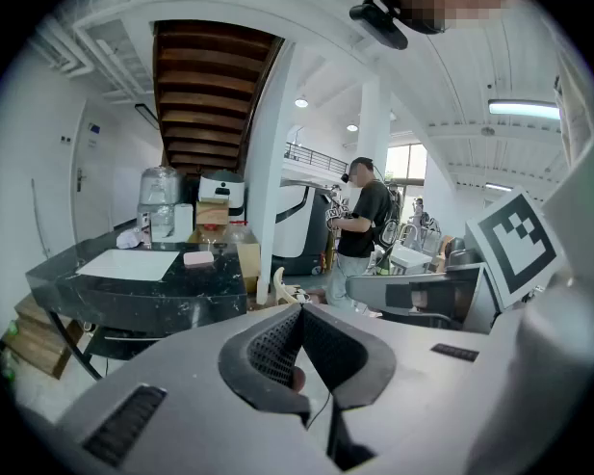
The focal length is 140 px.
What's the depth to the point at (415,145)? Around 447.1 cm.
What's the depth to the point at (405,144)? Around 485.7 cm.
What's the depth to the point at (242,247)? Around 108.5 cm.
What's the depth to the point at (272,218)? Around 113.7 cm.
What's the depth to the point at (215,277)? Around 47.8 cm.
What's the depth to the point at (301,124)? Around 495.6 cm.
